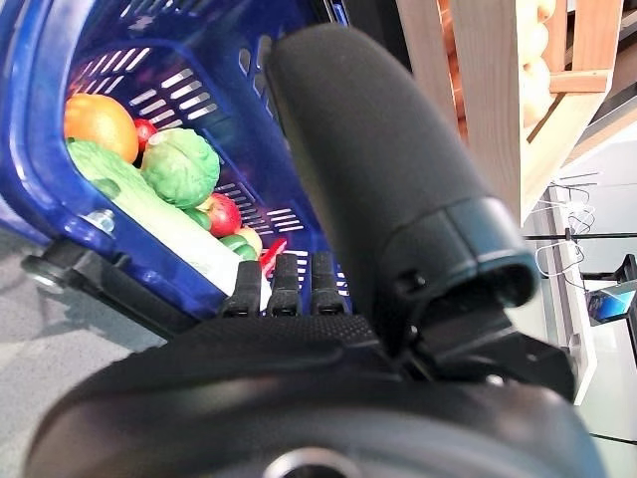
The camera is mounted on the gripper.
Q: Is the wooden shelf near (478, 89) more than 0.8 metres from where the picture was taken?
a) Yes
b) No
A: b)
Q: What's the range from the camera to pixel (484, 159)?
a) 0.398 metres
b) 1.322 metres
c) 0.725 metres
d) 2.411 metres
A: a)
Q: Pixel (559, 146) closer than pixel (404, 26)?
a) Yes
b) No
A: b)
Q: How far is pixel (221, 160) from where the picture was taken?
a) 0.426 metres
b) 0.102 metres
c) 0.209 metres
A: a)
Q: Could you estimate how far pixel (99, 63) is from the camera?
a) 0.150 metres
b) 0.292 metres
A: b)
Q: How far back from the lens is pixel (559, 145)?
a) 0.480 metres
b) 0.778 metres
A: a)
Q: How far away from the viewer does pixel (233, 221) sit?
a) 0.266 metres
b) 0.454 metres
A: b)
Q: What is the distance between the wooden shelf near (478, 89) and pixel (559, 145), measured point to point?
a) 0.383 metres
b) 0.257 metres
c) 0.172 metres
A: b)
